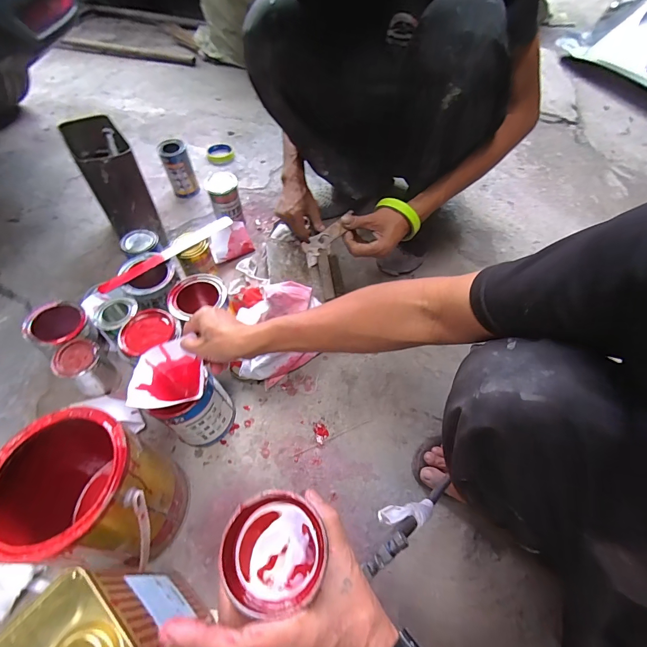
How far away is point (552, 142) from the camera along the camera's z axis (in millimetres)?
1197

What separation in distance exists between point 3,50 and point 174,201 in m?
0.411

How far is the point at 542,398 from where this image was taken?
0.257 m

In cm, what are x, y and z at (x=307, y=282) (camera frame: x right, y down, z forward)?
(-3.7, -9.5, 81.7)

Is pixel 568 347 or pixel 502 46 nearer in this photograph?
pixel 568 347

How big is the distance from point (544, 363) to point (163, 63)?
5.661 feet

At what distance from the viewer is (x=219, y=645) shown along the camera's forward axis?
0.215m

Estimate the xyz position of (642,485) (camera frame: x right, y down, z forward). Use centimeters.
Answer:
(20.0, 10.1, 22.0)

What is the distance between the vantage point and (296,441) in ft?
2.023

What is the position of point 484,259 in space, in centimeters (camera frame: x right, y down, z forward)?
(40.3, -15.9, 88.2)

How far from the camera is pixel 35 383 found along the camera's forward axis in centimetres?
66.7

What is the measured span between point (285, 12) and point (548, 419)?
66.7 centimetres

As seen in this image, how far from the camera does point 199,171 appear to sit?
3.376 feet

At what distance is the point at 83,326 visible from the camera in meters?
0.642

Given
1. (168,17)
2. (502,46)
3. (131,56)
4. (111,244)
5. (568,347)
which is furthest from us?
(168,17)

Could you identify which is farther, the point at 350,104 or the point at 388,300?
the point at 350,104

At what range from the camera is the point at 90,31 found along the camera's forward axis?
4.879ft

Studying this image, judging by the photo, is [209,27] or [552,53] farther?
[552,53]

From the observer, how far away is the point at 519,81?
571mm

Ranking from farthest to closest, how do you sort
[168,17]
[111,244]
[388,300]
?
1. [168,17]
2. [111,244]
3. [388,300]

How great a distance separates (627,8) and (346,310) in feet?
6.794

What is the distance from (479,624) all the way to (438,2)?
844 millimetres

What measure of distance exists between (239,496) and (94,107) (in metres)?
1.380
